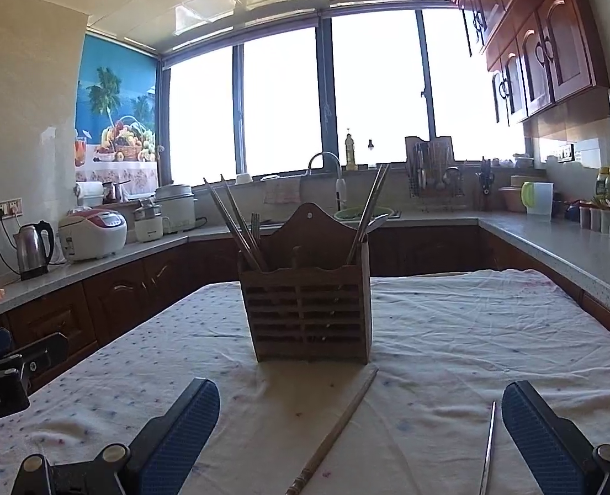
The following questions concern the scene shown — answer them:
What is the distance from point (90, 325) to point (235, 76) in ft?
6.485

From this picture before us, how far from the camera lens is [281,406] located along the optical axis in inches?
11.98

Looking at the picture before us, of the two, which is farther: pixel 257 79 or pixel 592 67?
pixel 257 79

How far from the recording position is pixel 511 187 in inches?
59.65

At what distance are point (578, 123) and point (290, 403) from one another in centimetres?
165.8

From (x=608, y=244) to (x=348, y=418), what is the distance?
82.9 centimetres

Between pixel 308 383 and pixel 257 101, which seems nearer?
pixel 308 383

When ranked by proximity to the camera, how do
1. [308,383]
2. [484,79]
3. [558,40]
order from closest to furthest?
[308,383] < [558,40] < [484,79]

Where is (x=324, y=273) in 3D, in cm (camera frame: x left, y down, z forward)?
(-2.1, 2.9, 36.7)

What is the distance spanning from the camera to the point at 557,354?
30.1cm

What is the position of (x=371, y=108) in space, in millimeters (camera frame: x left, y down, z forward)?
(-403, -916, 2071)

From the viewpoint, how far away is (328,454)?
9.03 inches

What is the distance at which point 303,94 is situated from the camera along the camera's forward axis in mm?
2195

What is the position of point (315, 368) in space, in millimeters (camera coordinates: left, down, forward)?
(-10, 138, 374)

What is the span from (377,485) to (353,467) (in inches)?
1.04

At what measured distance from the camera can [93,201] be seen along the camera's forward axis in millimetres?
1700

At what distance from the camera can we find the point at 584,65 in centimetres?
63.8

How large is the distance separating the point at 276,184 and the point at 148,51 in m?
1.636

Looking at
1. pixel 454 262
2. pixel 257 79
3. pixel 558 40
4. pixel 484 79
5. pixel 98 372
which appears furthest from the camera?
pixel 257 79

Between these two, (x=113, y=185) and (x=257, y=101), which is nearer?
(x=113, y=185)

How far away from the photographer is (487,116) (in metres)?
1.809

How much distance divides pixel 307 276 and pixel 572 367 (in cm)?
31.7

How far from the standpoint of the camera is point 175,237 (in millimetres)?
1767
